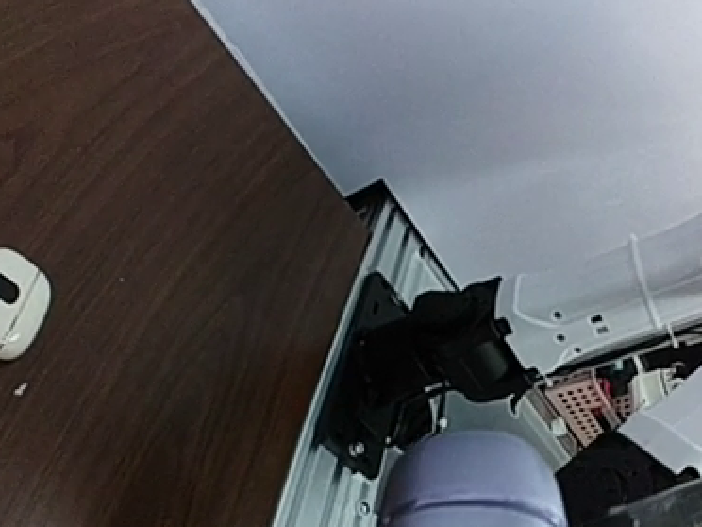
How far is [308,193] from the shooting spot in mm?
580

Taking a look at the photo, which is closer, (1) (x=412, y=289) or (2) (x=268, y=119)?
(2) (x=268, y=119)

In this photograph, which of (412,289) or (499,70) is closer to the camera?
(499,70)

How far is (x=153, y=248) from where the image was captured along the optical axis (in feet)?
1.344

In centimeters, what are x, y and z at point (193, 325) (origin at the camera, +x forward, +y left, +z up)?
(41.3, 10.5, -3.9)

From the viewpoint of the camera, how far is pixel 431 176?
66.1cm

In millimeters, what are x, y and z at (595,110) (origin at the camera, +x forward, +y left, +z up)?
(572, -231, 153)

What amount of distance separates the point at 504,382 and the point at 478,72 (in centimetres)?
29.8

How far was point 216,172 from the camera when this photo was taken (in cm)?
48.8

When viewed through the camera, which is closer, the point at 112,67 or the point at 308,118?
the point at 112,67

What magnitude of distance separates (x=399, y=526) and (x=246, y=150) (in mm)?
480

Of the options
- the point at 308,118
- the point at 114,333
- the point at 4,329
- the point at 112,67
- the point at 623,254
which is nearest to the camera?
the point at 4,329

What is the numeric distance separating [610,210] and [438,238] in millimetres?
192

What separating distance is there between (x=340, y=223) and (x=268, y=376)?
0.655 ft

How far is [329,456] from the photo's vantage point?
46.8 cm

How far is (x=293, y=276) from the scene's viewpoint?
1.700ft

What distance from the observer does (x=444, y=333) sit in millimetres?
463

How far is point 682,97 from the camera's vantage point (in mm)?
538

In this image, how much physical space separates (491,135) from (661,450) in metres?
0.426

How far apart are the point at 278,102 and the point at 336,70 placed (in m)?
0.075

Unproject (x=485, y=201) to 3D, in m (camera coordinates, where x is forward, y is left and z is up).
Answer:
(0.664, -0.142, 0.067)

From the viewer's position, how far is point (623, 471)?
0.250m

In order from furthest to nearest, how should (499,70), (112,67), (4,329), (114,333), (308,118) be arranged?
(308,118), (499,70), (112,67), (114,333), (4,329)
